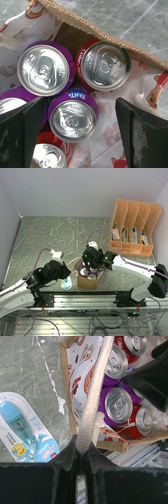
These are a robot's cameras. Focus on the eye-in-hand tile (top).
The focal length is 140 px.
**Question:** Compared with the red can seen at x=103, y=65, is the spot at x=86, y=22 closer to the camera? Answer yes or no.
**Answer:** Yes.

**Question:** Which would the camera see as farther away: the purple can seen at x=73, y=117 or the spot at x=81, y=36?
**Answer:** spot at x=81, y=36

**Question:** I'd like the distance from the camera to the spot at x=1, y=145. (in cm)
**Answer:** 7.7

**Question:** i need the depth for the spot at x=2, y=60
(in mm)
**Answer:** 175

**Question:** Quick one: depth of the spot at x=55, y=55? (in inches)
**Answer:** 5.5

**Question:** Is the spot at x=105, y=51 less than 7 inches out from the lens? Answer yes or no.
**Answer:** Yes.

